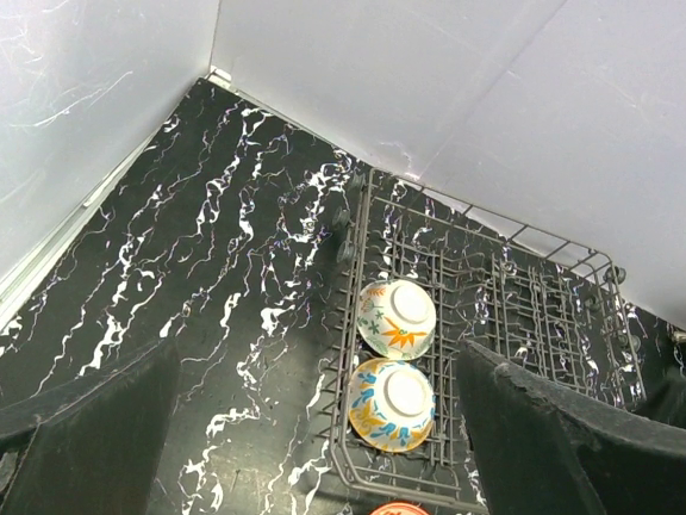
What's the minimum gripper opening that fits around the bowl at x=391, y=402? Answer: Roughly 10.4 cm.
I want to know how far the bowl at x=391, y=402 is from the camera. Answer: Roughly 54.2 cm.
